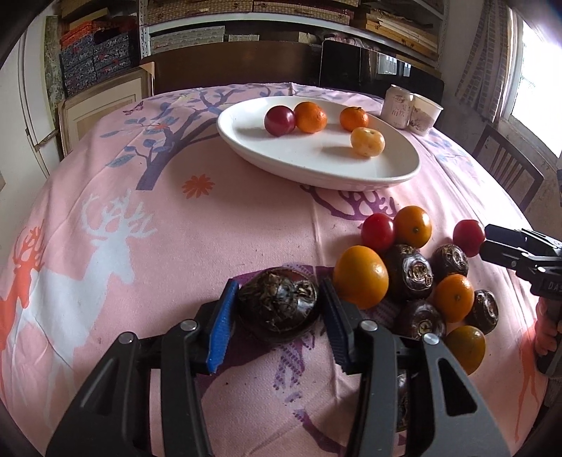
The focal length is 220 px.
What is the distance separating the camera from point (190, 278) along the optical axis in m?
0.133

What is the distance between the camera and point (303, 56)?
33.56 inches

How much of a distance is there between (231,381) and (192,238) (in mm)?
105

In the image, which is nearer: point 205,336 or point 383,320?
point 205,336

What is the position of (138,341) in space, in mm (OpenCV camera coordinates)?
(-56, 44, 65)

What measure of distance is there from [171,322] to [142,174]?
0.570ft

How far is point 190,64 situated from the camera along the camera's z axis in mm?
770

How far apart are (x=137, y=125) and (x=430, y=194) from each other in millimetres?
482

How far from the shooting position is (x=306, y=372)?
0.332 feet

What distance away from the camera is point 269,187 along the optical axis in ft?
0.649

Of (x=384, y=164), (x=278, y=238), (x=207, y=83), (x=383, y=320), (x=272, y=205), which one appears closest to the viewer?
(x=383, y=320)

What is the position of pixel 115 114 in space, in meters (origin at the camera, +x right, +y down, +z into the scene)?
(-0.407, -0.293, 0.366)

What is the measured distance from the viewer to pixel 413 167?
0.200 metres

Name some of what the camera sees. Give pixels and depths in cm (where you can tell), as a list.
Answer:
- wooden chair (509, 169)
- pink tablecloth (175, 225): 16.2 cm
- dark water chestnut (278, 307)

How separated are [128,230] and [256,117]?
0.232 m

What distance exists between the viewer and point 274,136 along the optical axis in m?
0.258

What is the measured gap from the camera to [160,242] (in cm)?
14.9

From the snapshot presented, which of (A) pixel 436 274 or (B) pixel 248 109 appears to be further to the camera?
(B) pixel 248 109
